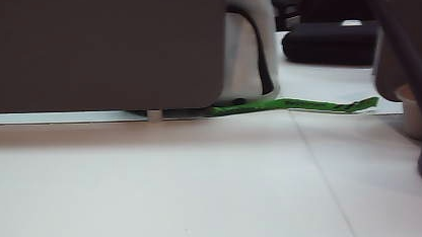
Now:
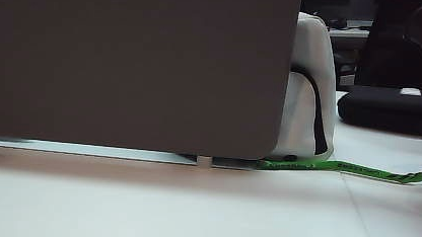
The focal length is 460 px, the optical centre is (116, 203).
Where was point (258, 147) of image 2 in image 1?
[204, 92]
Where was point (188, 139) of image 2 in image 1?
[135, 94]
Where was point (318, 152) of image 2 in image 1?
[265, 92]
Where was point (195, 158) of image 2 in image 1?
[145, 113]
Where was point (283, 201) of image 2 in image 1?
[235, 144]
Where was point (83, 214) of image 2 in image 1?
[36, 182]
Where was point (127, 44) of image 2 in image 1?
[59, 0]
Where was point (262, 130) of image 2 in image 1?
[207, 75]
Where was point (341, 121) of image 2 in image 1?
[286, 59]
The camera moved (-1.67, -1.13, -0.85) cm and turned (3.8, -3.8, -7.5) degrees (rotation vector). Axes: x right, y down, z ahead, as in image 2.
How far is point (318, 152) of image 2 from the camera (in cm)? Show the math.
Same point in image 1: (265, 92)
Lens distortion: small
With the camera's turn undone = (265, 92) rotated by (-3.8, 3.8, 7.5) degrees = (309, 144)
Shift in x = 309 - 318 = -9 px, too small to triangulate
Depth by eye ≈ 72.1 cm
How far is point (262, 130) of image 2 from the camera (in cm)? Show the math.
Same point in image 1: (207, 75)
Lens distortion: small
With the camera's turn undone = (207, 75) rotated by (-3.8, 3.8, 7.5) degrees = (252, 120)
Shift in x = 252 - 262 = -10 px
Pixels from centre = 252 - 116 = 136 px
Depth = (focal length * move right - pixels from centre * move ahead) / shift = (460 * (-1.67) - 136 * (-0.85)) / (-10) = (-768.2 - (-115.6)) / (-10) = -652.6 / (-10) = 65.3 cm
